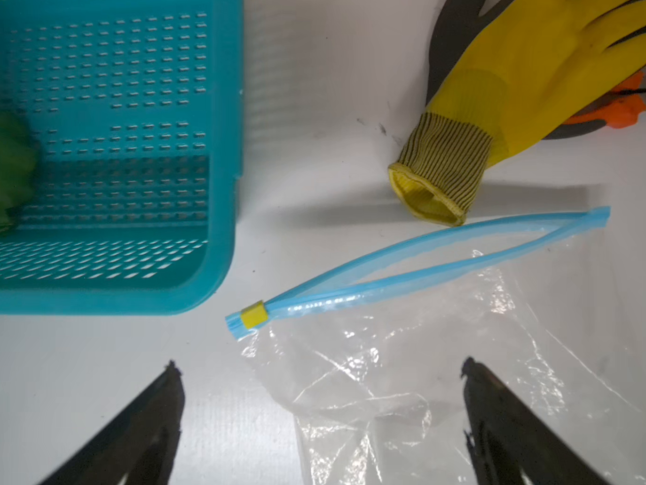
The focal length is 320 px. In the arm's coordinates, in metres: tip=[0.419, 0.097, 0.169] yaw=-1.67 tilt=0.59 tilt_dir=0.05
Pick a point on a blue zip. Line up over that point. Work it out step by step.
Blue zip: at (421, 279)
Where the gripper would land: (339, 304)
Gap right in the image: about 0.063 m
Gap up in the image: about 0.016 m
Image right, in the arm's axes = (cos(yaw), sin(yaw)) = (cos(-1.67), sin(-1.67)) = (-0.099, -0.995)
Image up, in the arm's axes = (-sin(yaw), cos(yaw)) = (0.995, -0.099)
Move = gap right * image right + gap up * image up = 0.063 * (-0.099, -0.995) + 0.016 * (0.995, -0.099) = (0.010, -0.064) m
Target = tip + move = (0.419, 0.097) + (0.010, -0.064) = (0.429, 0.033) m
Length of the move = sqrt(0.010^2 + (-0.064)^2) = 0.065 m
Lined up already (within 0.02 m)? 0.065 >= 0.02, so no
